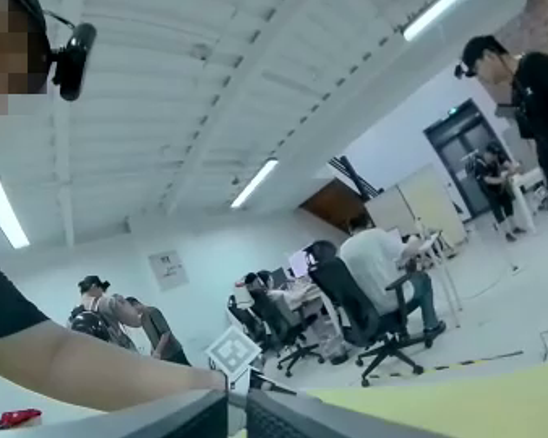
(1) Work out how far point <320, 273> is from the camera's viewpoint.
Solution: 177.5 centimetres, roughly.
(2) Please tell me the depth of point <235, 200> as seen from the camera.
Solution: About 413.9 centimetres from the camera.
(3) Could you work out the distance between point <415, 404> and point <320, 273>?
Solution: Looks like 146.9 centimetres.
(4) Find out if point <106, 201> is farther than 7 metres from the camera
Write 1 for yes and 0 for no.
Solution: 0
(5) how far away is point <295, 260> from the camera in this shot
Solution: Approximately 365.8 centimetres.
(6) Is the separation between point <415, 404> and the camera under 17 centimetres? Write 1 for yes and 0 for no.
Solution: 0
